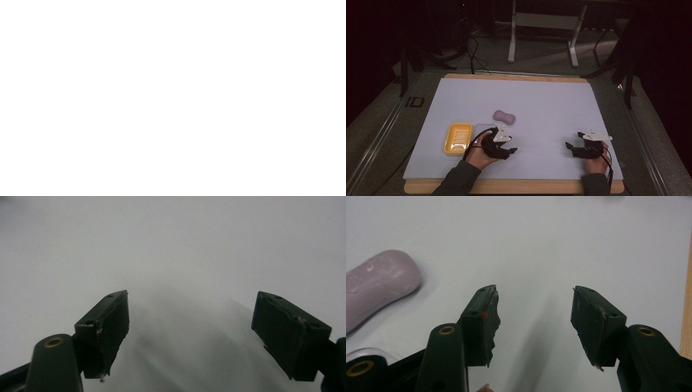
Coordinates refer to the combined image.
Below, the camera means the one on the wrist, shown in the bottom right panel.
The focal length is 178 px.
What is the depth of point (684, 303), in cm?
15.8
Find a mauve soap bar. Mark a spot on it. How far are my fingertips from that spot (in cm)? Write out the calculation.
Where the fingertips would meet: pixel (534, 305), depth ≈ 11.4 cm
Mauve soap bar: pixel (377, 288), depth ≈ 14.7 cm
Ahead = object depth - fingertip depth = 14.7 - 11.4 = 3.3 cm
Right of the fingertips ≈ -12.8 cm
Down from the fingertips ≈ -1.2 cm
Total distance = √(ahead² + right² + down²) = √(3.3² + (-12.8)² + (-1.2)²) = 13.3 cm
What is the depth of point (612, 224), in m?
0.208
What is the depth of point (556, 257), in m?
0.187
